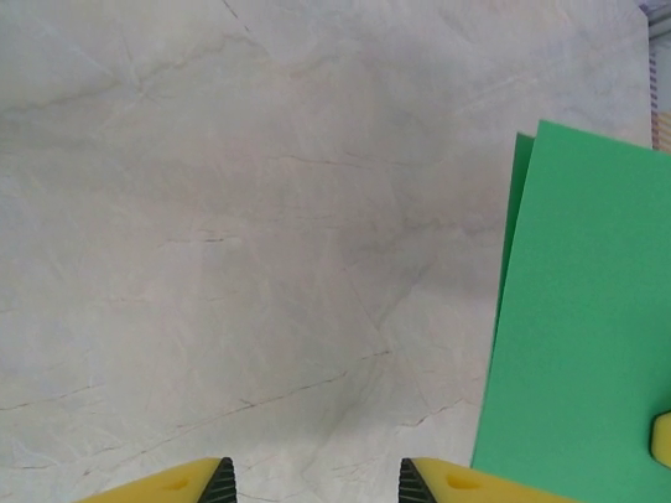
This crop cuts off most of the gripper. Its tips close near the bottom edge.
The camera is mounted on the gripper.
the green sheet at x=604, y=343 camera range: 6 inches
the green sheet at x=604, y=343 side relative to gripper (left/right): right
